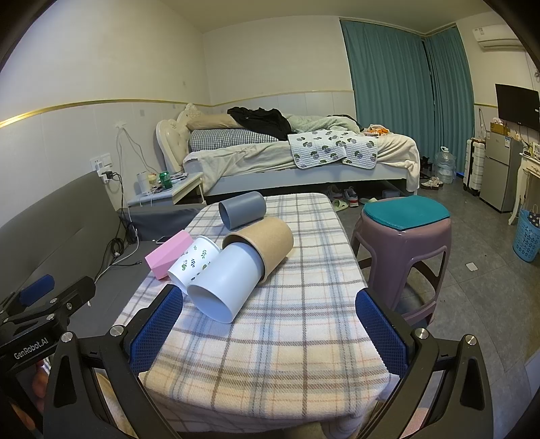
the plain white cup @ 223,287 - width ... 6 cm
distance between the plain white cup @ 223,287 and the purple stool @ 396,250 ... 46 cm
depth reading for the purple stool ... 47 cm
